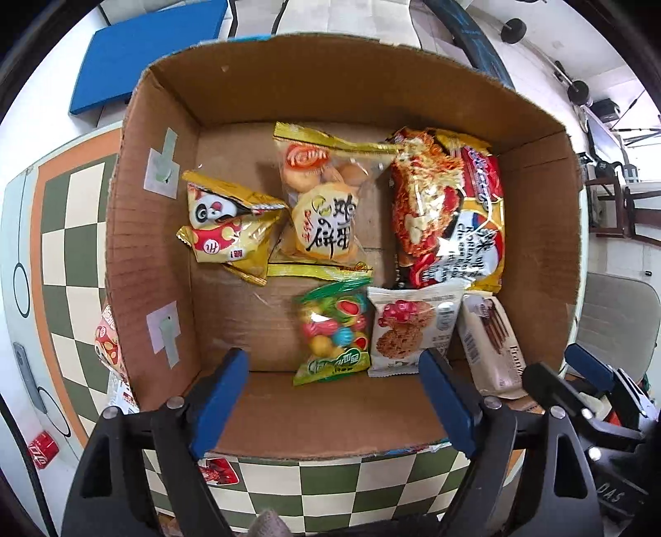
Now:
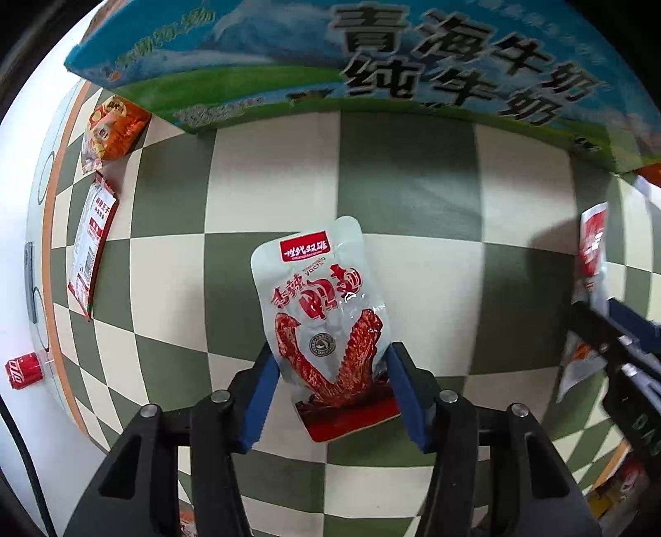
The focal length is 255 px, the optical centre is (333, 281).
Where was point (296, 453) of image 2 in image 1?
[297, 495]
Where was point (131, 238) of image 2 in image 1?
hidden
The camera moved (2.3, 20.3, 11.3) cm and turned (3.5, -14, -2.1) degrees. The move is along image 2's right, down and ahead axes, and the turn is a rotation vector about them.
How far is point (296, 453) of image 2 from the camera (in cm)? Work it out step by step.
Same point in image 1: (297, 495)
Lens distortion: too large to triangulate
Estimated depth ≈ 12.8 cm
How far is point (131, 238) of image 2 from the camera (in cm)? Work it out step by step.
Same point in image 1: hidden, so can't triangulate
Estimated depth ≈ 13.4 cm
